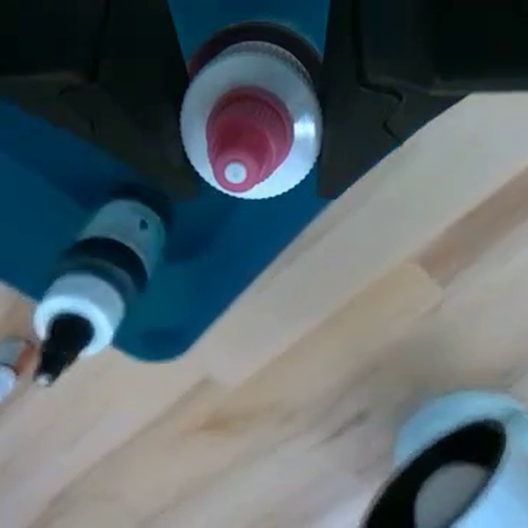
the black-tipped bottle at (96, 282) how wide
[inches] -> 1.1 inches
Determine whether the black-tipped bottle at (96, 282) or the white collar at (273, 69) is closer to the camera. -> the white collar
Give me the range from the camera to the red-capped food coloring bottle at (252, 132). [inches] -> 3.0 inches
